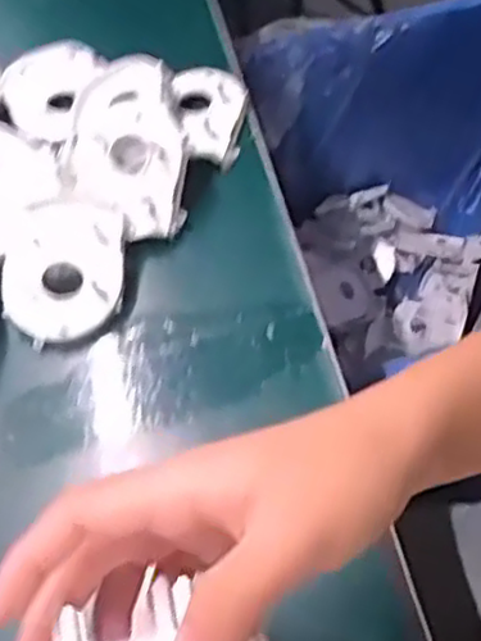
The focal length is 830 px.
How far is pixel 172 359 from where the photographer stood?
466 millimetres

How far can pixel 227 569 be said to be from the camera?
9.88 inches

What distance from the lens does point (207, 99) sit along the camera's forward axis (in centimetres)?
55.9

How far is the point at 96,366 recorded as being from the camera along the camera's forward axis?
48.1 centimetres

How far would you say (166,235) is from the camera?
19.78 inches

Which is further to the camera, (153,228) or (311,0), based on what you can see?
(311,0)

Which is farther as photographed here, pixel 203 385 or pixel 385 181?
pixel 385 181

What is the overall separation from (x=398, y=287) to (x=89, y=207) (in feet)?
1.829

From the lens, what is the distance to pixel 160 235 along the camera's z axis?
0.501 m

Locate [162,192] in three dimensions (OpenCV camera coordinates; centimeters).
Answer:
(-4.6, -7.7, 50.2)

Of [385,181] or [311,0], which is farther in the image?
[311,0]

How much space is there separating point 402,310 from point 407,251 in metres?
0.108

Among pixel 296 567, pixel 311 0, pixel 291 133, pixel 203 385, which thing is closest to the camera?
pixel 296 567

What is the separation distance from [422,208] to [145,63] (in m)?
0.551

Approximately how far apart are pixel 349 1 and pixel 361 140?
24.19 inches

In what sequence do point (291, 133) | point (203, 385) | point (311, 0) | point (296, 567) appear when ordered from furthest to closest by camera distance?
1. point (311, 0)
2. point (291, 133)
3. point (203, 385)
4. point (296, 567)

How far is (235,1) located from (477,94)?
468 millimetres

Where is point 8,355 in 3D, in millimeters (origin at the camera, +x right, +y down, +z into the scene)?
(-129, 18, 491)

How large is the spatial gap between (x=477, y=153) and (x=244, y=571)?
32.49 inches

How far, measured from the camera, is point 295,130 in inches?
36.00

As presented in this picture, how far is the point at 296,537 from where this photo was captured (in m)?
0.254

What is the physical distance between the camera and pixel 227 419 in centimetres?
44.0

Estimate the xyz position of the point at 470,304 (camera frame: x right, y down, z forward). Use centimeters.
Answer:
(25.3, -1.8, 89.2)
